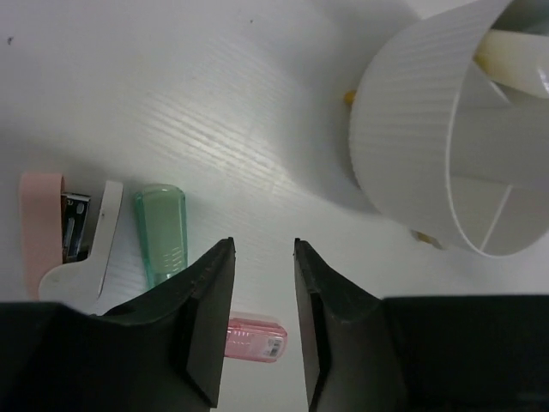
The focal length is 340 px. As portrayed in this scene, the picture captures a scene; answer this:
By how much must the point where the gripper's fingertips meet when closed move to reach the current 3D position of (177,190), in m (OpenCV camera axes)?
(-0.049, -0.027, 0.037)

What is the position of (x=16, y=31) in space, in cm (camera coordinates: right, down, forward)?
(-11.5, -7.7, 14.7)

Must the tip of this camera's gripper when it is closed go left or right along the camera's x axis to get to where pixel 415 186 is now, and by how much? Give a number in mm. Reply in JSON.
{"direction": "right", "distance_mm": 80}

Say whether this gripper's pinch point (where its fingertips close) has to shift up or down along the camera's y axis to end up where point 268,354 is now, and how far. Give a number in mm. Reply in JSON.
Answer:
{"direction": "down", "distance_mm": 86}

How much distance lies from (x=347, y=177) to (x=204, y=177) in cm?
10.8

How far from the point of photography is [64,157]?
165mm

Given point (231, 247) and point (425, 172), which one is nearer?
point (231, 247)

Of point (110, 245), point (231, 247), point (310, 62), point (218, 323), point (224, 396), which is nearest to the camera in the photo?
point (218, 323)

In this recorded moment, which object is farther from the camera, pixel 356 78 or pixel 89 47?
pixel 356 78

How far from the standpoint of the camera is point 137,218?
0.184 m

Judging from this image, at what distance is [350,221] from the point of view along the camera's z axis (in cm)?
26.1

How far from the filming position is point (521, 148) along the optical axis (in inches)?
6.47

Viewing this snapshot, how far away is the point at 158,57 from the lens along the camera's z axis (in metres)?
0.174

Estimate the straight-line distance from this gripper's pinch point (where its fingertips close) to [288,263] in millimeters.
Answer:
97

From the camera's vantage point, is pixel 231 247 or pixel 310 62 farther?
pixel 310 62

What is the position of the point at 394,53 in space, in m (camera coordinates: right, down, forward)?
(0.066, -0.087, 0.190)

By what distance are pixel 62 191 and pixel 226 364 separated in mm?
158

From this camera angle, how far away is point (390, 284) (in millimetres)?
300

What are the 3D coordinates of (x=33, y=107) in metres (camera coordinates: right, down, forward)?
(-0.114, -0.046, 0.155)

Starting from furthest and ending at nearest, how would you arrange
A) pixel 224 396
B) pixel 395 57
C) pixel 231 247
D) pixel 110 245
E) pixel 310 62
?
1. pixel 224 396
2. pixel 310 62
3. pixel 395 57
4. pixel 110 245
5. pixel 231 247

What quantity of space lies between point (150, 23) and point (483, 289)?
40.7 cm

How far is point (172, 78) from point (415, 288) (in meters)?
0.275

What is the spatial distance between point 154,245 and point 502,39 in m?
0.205

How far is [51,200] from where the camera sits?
14.9 centimetres

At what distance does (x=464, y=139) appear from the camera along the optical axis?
18.9 centimetres

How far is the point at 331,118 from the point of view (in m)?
0.232

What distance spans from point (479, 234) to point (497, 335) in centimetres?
21.8
